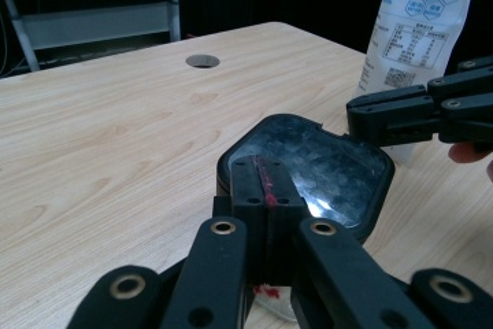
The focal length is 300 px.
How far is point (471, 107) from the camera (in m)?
0.13
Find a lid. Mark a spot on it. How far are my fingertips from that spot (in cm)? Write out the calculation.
Where the fingertips would meet: at (251, 184), depth: about 11.4 cm
Lid: at (326, 165), depth: about 14.2 cm
Ahead = object depth - fingertip depth = 14.2 - 11.4 = 2.8 cm
Right of the fingertips: about 3.8 cm
Down from the fingertips: about -0.7 cm
Total distance = sqrt(ahead^2 + right^2 + down^2) = sqrt(2.8^2 + 3.8^2 + (-0.7)^2) = 4.8 cm
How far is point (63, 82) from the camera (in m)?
0.36
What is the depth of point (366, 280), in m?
0.05
